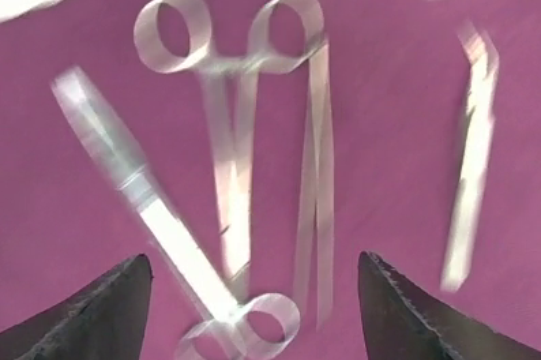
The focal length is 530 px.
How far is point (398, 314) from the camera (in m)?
0.103
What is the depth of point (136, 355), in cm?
13.5
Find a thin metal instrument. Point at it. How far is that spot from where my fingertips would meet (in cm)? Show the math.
Where the fingertips would meet: at (254, 264), depth: about 14.8 cm
Thin metal instrument: at (483, 56), depth: about 21.0 cm
Ahead = object depth - fingertip depth = 21.0 - 14.8 = 6.2 cm
Right of the fingertips: about 8.7 cm
Down from the fingertips: about -7.2 cm
Straight-line distance = sqrt(ahead^2 + right^2 + down^2) = sqrt(6.2^2 + 8.7^2 + (-7.2)^2) = 12.9 cm
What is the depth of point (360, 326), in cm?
25.3
